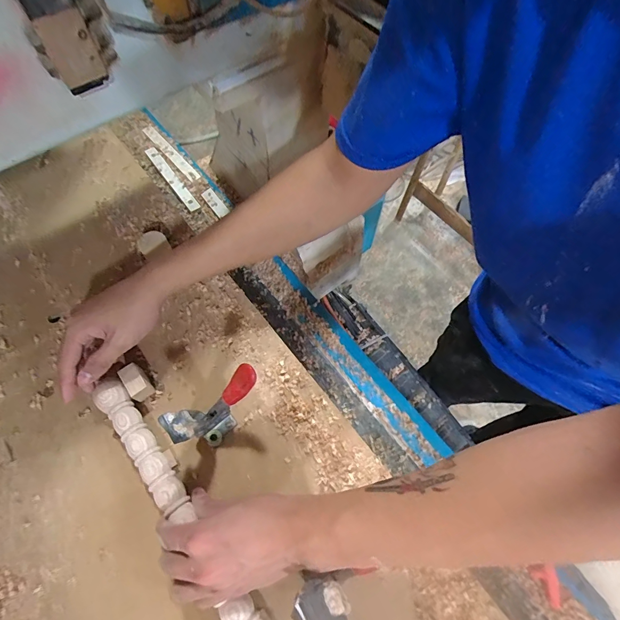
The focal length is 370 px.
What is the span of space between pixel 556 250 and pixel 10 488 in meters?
0.586

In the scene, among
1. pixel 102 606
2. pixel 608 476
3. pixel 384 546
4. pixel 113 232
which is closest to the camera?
pixel 608 476

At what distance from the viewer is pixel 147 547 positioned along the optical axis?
15.05 inches

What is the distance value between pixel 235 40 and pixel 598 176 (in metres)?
0.363

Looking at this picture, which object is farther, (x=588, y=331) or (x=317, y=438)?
(x=317, y=438)

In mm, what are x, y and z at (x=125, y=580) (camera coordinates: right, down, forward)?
(-186, 274, 371)

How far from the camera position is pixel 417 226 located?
1.730m

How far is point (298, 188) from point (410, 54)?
6.17 inches

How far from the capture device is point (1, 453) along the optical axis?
0.420m

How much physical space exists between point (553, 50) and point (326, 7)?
0.299m

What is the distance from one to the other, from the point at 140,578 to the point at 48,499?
0.133m

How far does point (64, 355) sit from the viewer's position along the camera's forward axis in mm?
386

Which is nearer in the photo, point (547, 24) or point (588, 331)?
point (547, 24)

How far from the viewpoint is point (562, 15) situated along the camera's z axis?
0.192 m

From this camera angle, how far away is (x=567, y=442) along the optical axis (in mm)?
218

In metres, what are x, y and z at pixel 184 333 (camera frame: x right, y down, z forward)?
(-0.166, 0.031, 0.484)

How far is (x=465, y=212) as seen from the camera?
5.658 feet

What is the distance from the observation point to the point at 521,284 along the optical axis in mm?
352

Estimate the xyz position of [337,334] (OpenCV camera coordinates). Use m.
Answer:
(0.048, 0.043, 0.634)

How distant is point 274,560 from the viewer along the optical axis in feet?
1.011

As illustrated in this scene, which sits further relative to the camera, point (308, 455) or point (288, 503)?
point (308, 455)

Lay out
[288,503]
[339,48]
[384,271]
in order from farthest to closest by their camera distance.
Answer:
[384,271]
[339,48]
[288,503]

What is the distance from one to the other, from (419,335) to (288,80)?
1.211m
